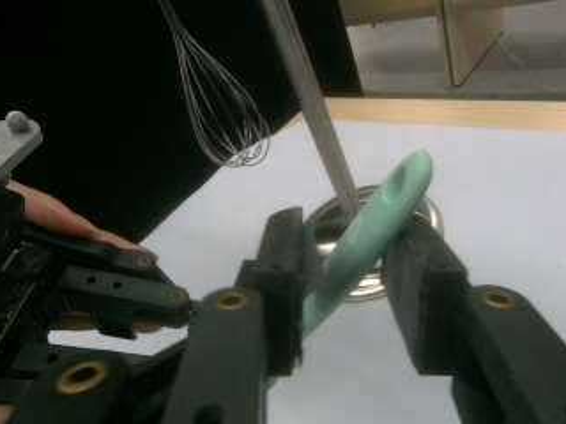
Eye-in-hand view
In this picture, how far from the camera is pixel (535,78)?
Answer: About 144.8 cm
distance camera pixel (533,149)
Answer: About 36.1 cm
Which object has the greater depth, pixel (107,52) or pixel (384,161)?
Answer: Pixel (107,52)
